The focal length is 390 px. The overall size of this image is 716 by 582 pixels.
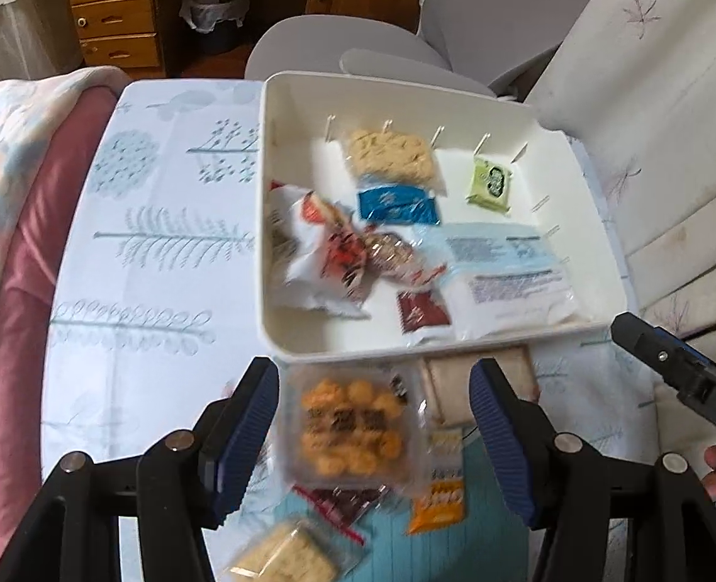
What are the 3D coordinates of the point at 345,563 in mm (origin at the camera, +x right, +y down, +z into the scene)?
(-11, 201, 235)

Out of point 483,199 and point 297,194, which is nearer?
point 297,194

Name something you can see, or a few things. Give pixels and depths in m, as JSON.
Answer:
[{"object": "orange-puff packet", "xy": [350, 436], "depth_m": 0.247}]

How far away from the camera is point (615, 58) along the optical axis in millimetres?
349

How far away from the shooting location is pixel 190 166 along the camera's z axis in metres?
0.34

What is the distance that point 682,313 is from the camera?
33.2cm

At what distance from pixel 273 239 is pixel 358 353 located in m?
0.10

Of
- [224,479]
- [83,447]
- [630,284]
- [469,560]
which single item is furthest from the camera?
[630,284]

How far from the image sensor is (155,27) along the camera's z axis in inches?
35.50

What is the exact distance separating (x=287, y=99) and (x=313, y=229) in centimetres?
13.7

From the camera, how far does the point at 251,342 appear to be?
11.83 inches

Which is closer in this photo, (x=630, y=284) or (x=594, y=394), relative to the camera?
(x=594, y=394)

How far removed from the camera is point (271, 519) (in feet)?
0.84

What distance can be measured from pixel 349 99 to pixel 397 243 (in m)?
0.14

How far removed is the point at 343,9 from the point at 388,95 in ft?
2.83

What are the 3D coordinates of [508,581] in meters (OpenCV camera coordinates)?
(0.135, 0.274, 0.267)

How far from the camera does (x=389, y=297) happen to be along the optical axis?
337 millimetres

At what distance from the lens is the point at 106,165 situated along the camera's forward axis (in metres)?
0.32
